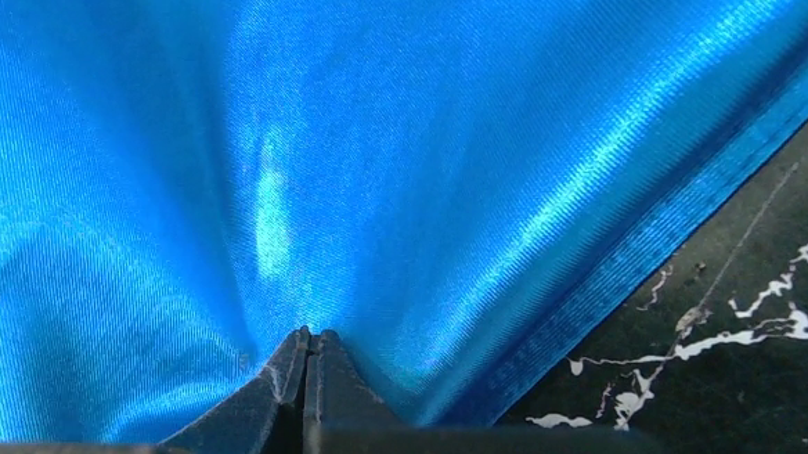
Tell me if the tool tip is pointed at the cloth seen at (x=234, y=137) with no more than 0.01 meters of miss. Answer yes or no.
Answer: no
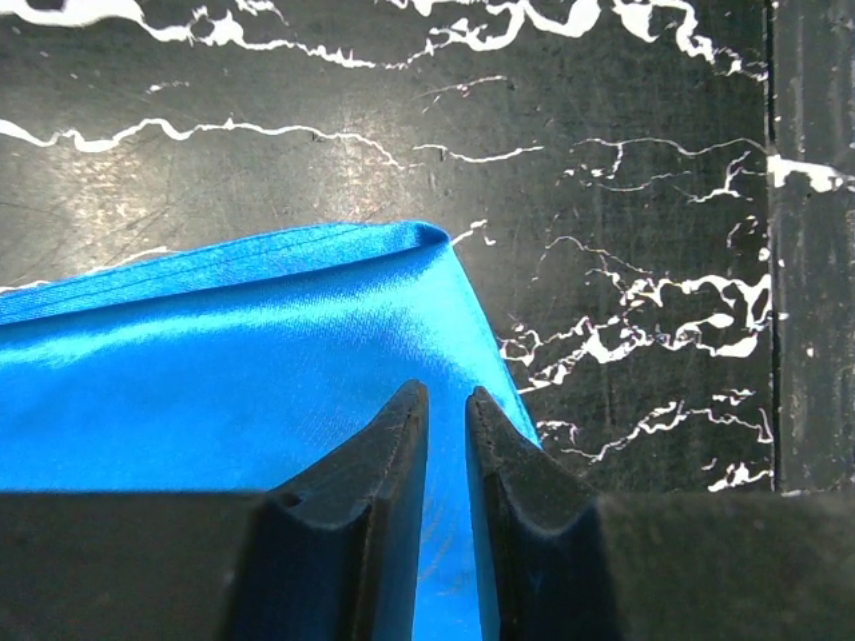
Tell me if the tool tip is pointed at the cloth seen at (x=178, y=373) with no more than 0.04 meters of miss. Answer yes or no.
Answer: no
